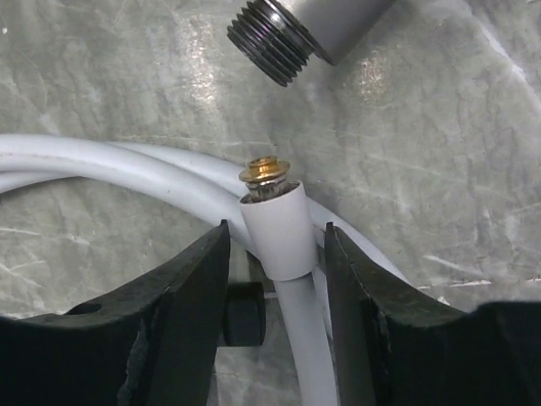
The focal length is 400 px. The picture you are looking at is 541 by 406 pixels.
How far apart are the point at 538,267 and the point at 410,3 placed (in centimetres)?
11.9

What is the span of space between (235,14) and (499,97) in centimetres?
10.9

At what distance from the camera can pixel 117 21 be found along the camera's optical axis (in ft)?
0.54

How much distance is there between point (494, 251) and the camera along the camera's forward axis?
0.533 feet

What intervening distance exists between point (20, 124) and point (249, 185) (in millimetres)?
115

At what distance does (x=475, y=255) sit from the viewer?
164 mm

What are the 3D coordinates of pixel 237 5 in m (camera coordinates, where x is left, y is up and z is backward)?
(0.013, 0.079, -0.157)

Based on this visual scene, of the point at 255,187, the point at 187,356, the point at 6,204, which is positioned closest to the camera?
the point at 187,356

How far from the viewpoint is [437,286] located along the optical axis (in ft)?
0.55

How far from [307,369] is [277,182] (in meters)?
0.07

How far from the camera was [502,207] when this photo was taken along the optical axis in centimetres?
15.9

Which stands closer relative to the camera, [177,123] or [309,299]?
[309,299]

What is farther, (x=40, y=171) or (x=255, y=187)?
(x=40, y=171)

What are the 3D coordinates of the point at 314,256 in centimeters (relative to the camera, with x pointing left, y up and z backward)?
(-1.5, -1.8, -14.0)

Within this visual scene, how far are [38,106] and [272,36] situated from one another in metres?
0.13

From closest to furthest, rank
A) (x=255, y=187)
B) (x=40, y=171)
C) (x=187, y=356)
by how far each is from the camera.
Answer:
(x=187, y=356) → (x=255, y=187) → (x=40, y=171)

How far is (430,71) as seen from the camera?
0.500ft

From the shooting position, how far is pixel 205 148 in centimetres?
17.0

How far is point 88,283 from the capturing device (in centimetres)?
18.8

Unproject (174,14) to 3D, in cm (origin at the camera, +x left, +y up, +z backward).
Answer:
(3.9, 7.6, -16.1)

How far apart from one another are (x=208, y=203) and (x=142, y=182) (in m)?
0.03

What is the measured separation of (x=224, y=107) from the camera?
0.17m

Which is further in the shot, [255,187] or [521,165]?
[521,165]
